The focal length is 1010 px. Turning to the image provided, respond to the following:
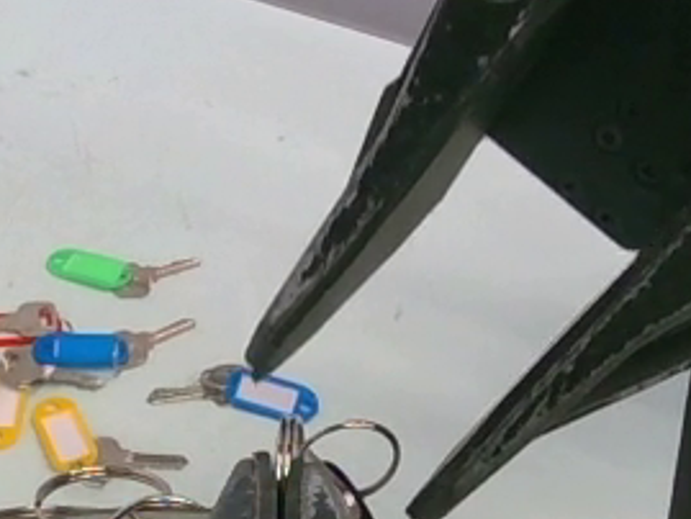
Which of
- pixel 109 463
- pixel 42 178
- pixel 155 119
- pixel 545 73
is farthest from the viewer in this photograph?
pixel 155 119

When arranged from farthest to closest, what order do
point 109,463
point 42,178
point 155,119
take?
1. point 155,119
2. point 42,178
3. point 109,463

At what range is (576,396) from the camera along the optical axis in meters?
0.155

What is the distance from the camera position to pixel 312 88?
712mm

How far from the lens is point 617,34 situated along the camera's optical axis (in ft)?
0.599

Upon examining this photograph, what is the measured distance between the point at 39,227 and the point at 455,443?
0.267 m

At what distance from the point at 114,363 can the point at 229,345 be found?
63 mm

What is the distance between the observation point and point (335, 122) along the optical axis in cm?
68.8

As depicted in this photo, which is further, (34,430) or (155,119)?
(155,119)

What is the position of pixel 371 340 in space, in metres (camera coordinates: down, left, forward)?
(0.045, -0.014, 0.547)

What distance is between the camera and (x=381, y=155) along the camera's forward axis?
0.521 feet

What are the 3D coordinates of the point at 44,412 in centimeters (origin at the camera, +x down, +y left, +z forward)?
(7.5, 14.7, 47.8)

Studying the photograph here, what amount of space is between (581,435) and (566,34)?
1.208ft

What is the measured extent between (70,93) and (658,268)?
0.578 m

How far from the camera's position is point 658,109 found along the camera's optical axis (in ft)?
0.610

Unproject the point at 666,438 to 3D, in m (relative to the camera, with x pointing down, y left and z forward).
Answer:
(0.094, -0.168, 0.530)

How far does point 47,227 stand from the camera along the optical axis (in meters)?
0.576

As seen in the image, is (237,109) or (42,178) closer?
(42,178)

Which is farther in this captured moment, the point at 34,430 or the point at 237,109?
the point at 237,109

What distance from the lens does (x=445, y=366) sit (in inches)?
21.29

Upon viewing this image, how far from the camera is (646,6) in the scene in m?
0.177

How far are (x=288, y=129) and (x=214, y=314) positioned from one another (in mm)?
177
